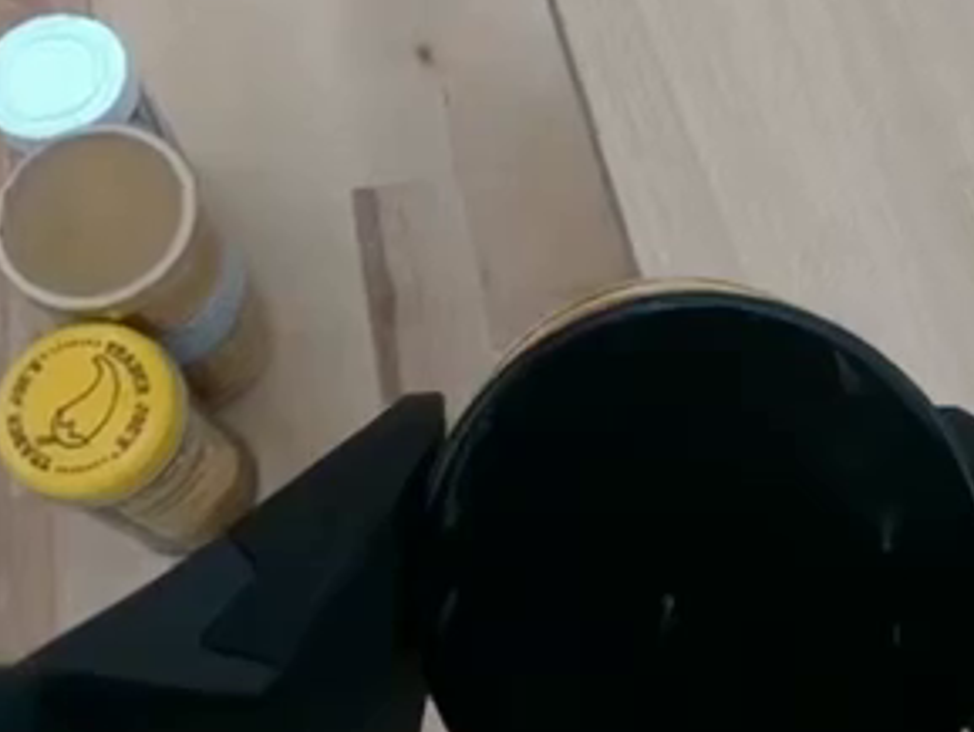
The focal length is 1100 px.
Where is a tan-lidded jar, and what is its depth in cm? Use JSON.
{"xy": [102, 237], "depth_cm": 31.3}
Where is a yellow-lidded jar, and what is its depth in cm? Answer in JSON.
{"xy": [112, 446], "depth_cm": 28.9}
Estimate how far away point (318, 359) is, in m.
0.41
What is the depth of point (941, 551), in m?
0.08
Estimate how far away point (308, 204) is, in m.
0.44
